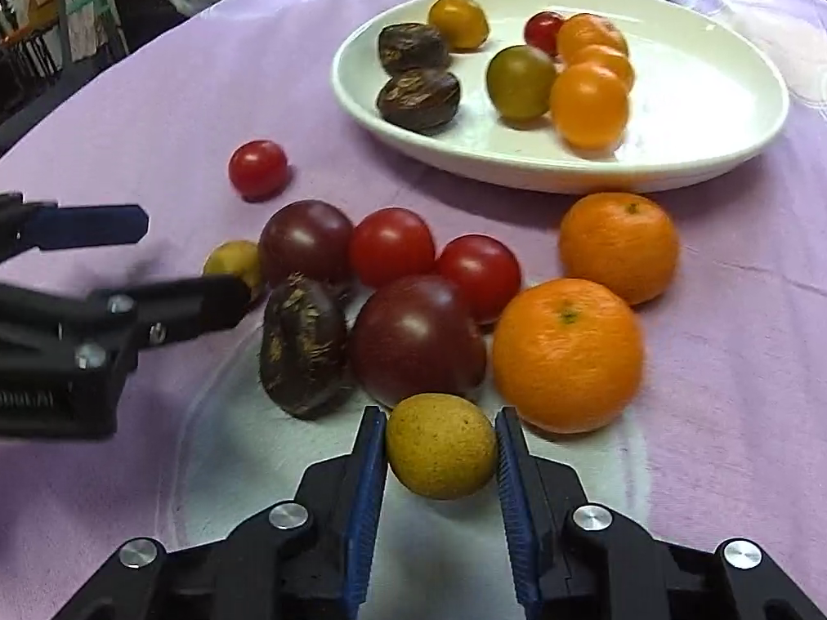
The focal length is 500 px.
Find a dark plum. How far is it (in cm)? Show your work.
Position in the image: (419, 340)
Edge pixels: (350, 348), (479, 330)
Apparent size = √((479 - 350)² + (348 - 330)²) = 130 px
Physical size ≈ 3.7 cm
Depth = focal length × physical size / apparent size = 500 × 3.7 / 130 = 14.2 cm
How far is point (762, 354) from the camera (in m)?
0.155
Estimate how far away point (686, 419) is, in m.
0.145
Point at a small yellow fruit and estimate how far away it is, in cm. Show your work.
Position in the image: (441, 446)
Edge pixels: (441, 393), (441, 500)
Apparent size = 500 - 393 = 107 px
Physical size ≈ 2.5 cm
Depth = focal length × physical size / apparent size = 500 × 2.5 / 107 = 11.7 cm
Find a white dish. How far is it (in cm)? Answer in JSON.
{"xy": [726, 131], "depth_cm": 22.3}
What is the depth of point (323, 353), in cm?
14.0
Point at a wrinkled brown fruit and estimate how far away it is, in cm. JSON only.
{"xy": [305, 348], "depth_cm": 13.9}
